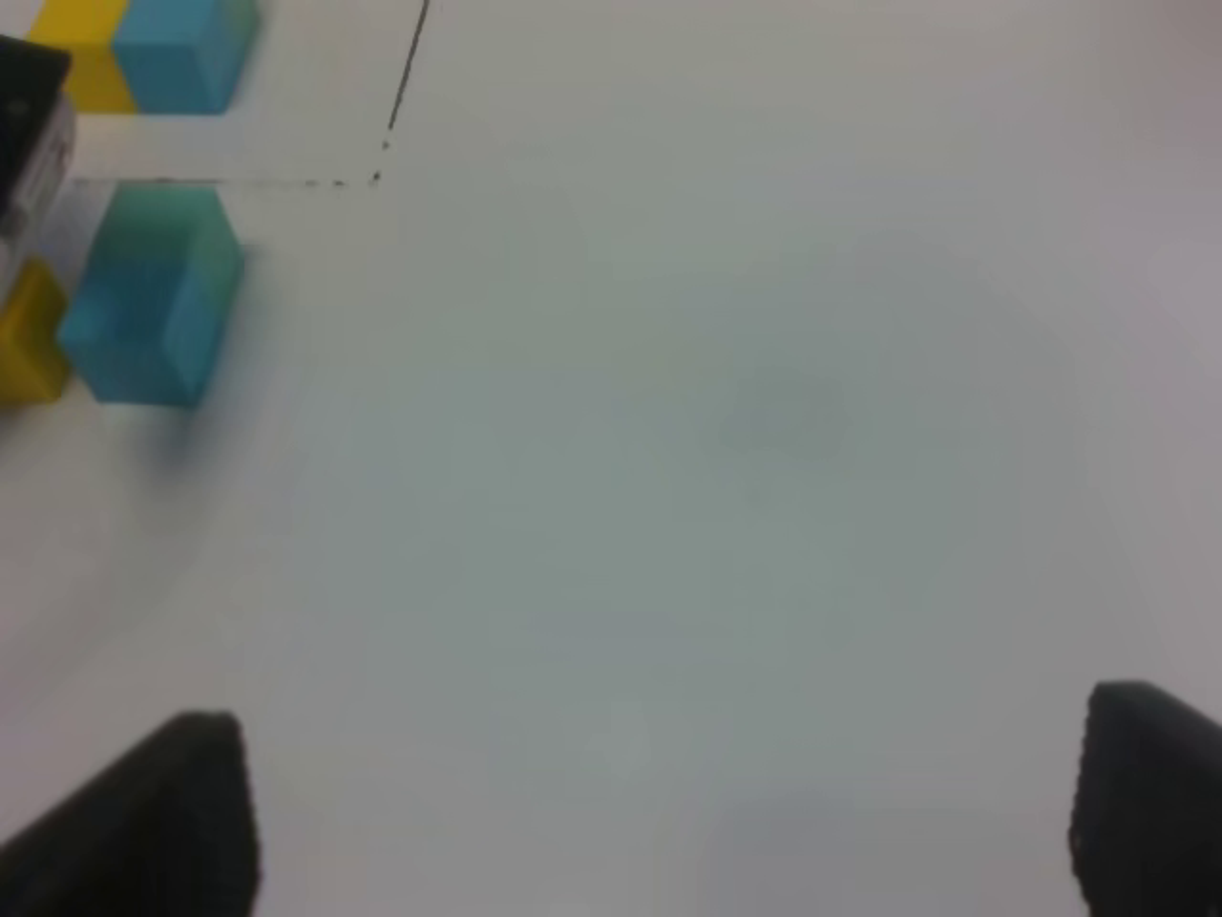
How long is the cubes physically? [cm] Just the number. 9.0
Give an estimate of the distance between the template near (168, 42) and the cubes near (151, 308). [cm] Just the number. 15.5
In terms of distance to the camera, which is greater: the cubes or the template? template
